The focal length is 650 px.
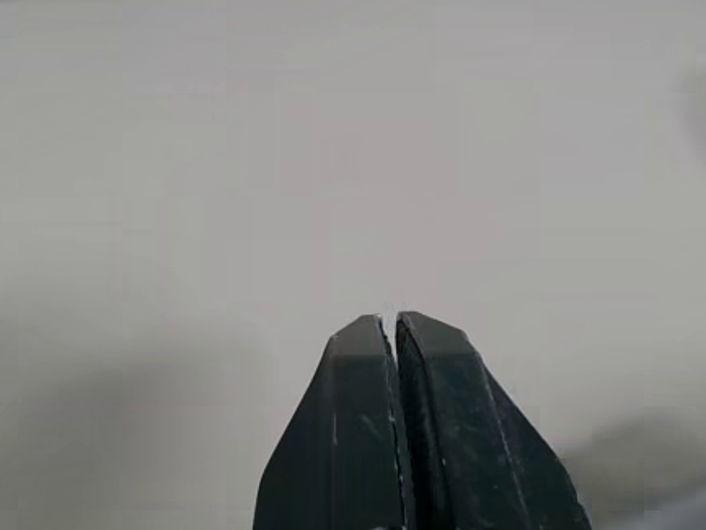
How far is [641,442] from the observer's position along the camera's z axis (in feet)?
0.649

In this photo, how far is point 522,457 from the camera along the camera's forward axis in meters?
0.065

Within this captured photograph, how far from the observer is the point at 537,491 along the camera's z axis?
0.062 meters

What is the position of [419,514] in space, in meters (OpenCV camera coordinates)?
(0.007, 0.025, 0.064)

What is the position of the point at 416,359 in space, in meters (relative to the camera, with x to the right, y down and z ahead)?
(0.008, 0.011, 0.078)

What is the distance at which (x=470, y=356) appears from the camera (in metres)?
0.078

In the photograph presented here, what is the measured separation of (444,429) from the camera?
2.61 inches

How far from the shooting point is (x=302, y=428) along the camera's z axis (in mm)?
70

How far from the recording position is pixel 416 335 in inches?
3.21

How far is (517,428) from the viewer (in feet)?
0.226

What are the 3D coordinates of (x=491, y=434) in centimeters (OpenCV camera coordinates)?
(1.4, 1.8, 6.6)

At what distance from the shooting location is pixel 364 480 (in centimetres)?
6.1

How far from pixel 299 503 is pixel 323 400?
1.3 centimetres
